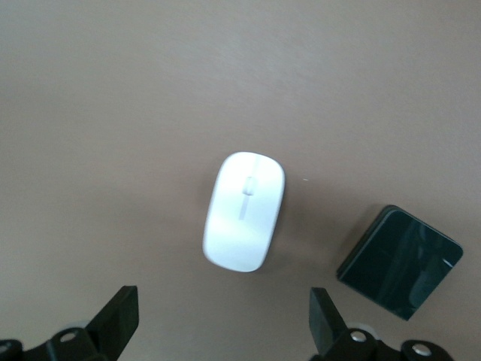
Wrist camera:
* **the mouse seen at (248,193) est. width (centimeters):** 6.2
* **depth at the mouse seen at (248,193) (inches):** 10.0
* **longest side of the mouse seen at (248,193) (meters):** 0.112
